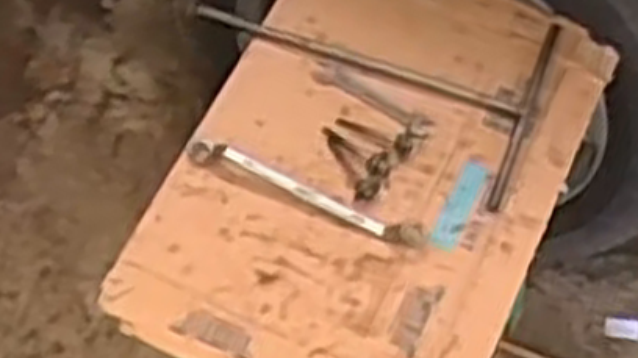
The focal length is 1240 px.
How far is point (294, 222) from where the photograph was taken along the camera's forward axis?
3.169 feet

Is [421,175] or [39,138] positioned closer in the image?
[421,175]

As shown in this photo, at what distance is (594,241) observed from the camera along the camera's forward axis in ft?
4.296

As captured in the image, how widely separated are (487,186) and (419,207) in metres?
0.062

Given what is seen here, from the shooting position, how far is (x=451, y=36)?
3.466 ft

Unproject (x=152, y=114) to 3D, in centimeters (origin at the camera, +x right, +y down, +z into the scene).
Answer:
(-20.5, -7.9, 152.4)

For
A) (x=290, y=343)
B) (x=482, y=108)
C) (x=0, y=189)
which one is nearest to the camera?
(x=290, y=343)

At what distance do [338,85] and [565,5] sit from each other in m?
0.206

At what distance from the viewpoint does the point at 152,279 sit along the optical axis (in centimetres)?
93.6

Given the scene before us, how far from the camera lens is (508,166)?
997 mm

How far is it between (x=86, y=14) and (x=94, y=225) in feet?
0.966

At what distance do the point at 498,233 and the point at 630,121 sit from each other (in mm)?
242

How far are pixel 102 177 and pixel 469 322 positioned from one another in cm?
66.5

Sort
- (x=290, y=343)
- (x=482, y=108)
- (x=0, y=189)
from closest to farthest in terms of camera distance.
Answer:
(x=290, y=343) < (x=482, y=108) < (x=0, y=189)

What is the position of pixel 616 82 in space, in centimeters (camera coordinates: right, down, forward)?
(26.1, -8.5, 109.4)

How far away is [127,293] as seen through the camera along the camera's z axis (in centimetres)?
93.0

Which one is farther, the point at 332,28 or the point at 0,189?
the point at 0,189

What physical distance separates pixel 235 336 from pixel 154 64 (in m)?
0.693

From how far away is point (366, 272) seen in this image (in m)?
0.946

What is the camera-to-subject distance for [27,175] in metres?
1.468

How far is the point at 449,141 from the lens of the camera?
3.312 ft

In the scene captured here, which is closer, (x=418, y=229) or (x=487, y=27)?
(x=418, y=229)

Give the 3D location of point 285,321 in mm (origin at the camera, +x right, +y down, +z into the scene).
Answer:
(-25, 107, 933)
